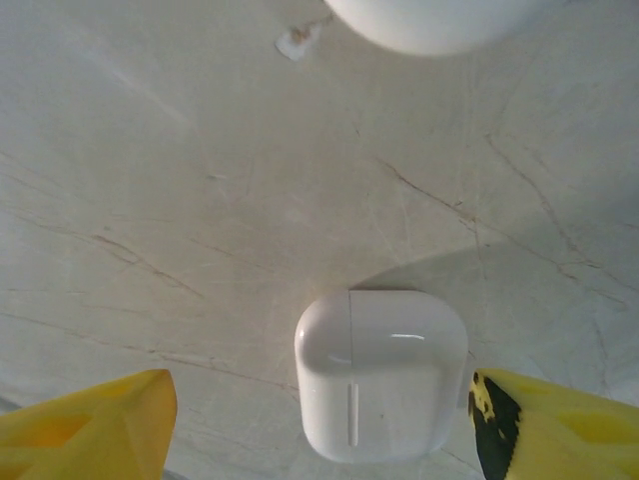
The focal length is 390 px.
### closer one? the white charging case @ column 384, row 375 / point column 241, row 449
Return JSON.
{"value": "white charging case @ column 384, row 375"}

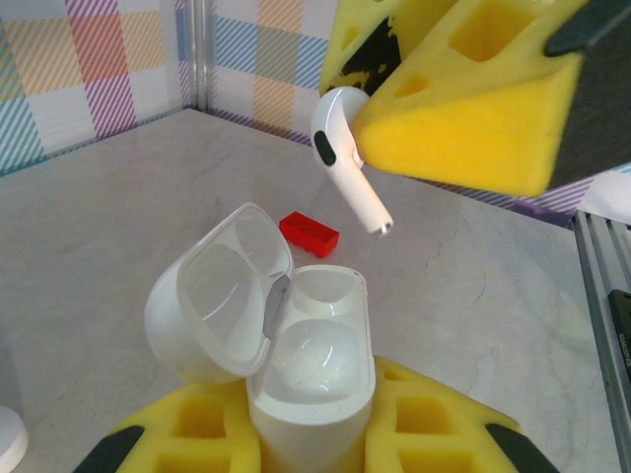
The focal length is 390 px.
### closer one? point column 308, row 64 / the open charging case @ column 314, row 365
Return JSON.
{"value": "open charging case @ column 314, row 365"}

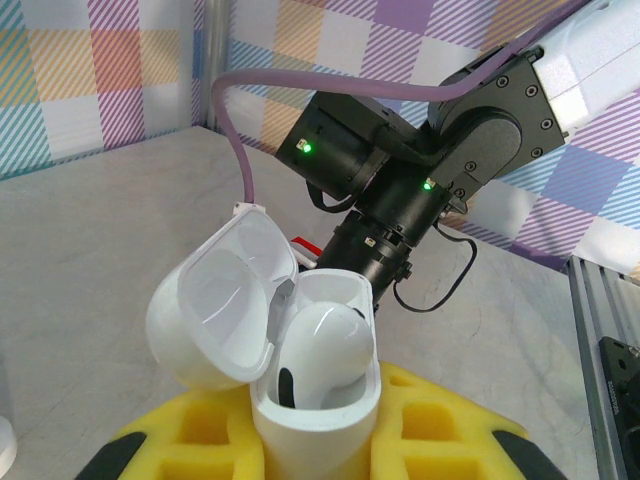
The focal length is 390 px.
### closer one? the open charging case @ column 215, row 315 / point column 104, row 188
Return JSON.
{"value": "open charging case @ column 215, row 315"}

